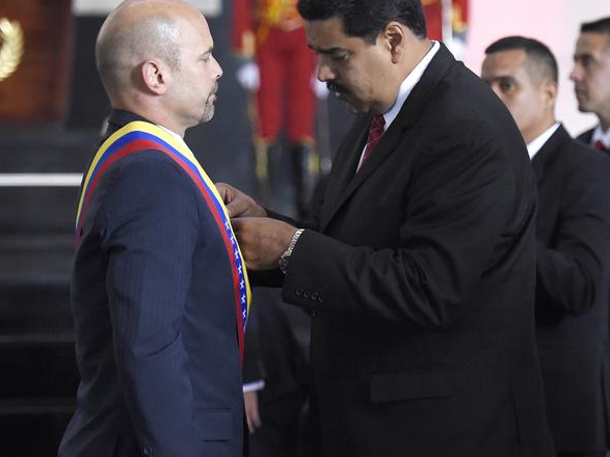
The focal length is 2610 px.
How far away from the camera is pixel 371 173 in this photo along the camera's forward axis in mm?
4590

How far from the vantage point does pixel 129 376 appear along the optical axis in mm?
3999

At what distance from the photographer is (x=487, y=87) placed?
4731 millimetres

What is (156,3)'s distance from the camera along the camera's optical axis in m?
4.21

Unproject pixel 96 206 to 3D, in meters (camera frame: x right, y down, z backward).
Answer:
(-0.33, -0.04, -4.09)

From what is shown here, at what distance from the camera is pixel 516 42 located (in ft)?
21.4

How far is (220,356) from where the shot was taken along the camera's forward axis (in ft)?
14.0

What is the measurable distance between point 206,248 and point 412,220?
390mm

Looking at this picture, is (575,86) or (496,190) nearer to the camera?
(496,190)

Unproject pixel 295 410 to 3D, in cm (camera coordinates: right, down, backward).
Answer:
(-3, 49, -701)

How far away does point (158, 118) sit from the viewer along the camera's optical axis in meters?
4.29

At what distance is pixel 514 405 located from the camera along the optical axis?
15.2 feet

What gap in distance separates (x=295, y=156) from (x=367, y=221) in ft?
31.2

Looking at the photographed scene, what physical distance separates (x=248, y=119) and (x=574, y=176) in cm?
975

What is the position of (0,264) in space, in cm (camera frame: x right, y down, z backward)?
(-124, 15, -1063)

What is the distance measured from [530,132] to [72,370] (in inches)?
117

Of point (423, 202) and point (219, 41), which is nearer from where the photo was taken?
point (423, 202)

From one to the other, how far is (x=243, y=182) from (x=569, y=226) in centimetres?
948

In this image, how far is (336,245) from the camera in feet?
14.5

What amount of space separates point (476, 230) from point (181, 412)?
2.06 feet

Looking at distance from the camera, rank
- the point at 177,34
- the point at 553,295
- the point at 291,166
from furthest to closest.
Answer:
the point at 291,166, the point at 553,295, the point at 177,34

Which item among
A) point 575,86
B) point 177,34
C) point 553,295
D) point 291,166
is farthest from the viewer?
point 291,166
